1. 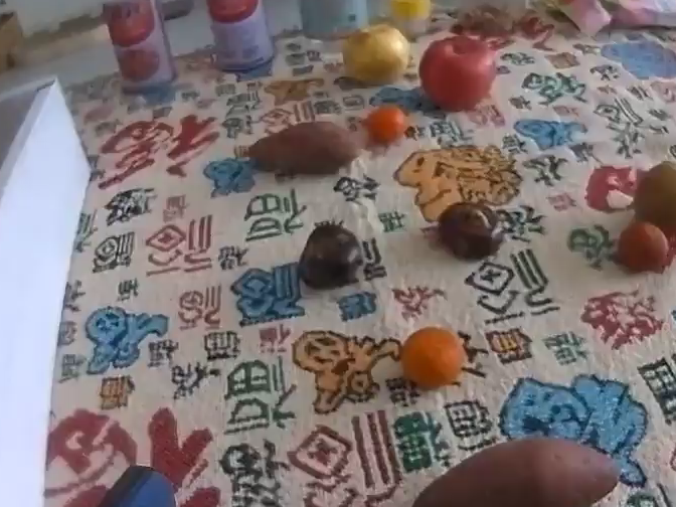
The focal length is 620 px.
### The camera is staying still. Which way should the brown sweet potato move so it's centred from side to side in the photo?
left

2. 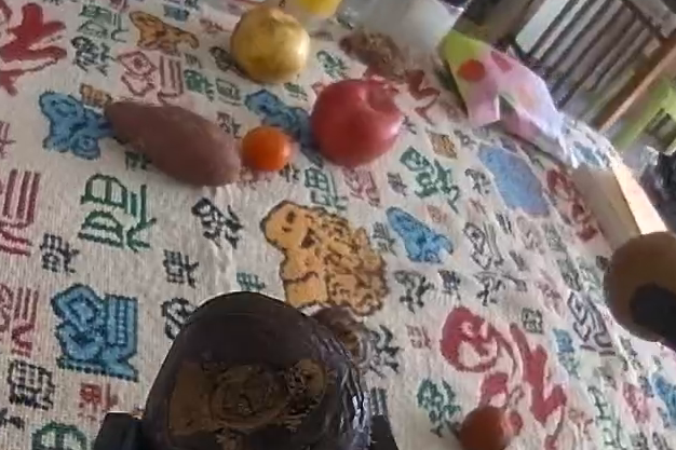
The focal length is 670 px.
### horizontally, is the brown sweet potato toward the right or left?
left

